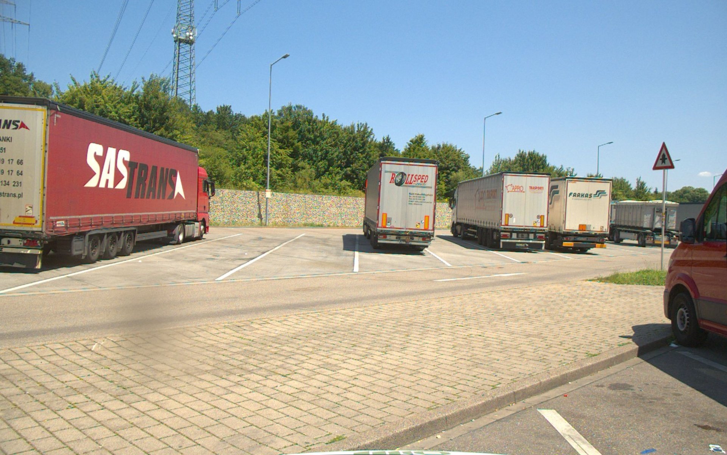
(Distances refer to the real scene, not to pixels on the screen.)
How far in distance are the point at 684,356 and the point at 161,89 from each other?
44.2 meters

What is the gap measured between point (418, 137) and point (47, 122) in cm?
5747

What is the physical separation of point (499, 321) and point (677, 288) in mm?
2482

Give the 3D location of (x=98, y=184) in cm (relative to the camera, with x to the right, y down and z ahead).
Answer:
(-773, -107, 1747)

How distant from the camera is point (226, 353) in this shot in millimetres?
6311

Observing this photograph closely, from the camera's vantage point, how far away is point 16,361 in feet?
18.8

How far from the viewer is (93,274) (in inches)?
604

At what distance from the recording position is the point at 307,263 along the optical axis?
2072 centimetres

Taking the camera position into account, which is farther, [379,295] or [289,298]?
[379,295]

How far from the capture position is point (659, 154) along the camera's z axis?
16960 millimetres

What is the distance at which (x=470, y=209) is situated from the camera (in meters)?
40.6

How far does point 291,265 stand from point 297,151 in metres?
36.7

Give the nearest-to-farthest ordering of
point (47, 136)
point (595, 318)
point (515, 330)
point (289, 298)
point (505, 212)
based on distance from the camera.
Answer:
point (515, 330) → point (595, 318) → point (289, 298) → point (47, 136) → point (505, 212)

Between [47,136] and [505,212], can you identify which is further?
[505,212]

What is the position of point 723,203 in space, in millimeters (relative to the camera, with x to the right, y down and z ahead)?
(4319, -234, 7457)

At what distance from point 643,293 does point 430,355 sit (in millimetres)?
8005

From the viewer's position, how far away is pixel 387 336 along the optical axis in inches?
298

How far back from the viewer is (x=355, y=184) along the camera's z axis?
194 ft

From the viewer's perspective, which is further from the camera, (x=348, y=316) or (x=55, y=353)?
(x=348, y=316)

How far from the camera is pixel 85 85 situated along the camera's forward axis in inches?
1664

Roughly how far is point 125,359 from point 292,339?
1895 millimetres

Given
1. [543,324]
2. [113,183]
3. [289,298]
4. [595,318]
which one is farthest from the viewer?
[113,183]

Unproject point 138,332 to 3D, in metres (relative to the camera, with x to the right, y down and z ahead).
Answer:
(-3.01, 1.34, 7.95)
